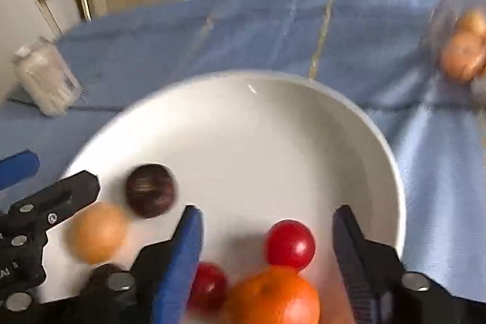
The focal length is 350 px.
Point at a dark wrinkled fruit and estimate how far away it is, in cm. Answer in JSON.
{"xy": [149, 186], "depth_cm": 23.8}
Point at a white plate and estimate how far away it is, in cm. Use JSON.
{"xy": [257, 150], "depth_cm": 27.0}
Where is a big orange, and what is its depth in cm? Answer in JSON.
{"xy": [273, 307], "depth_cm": 14.4}
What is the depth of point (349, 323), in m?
0.147
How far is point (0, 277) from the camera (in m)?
0.105
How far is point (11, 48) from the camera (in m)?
1.117
